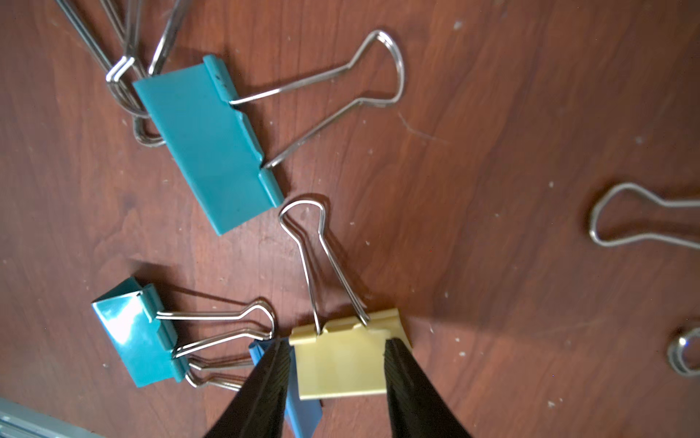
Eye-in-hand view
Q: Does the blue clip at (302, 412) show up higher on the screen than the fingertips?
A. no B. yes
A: A. no
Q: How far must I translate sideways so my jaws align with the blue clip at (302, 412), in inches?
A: 0.7in to the left
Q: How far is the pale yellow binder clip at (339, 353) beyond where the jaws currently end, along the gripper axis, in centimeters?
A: 0.7cm
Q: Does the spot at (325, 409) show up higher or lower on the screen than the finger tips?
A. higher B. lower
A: B. lower
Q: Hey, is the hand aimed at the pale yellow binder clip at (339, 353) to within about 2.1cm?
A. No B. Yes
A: B. Yes
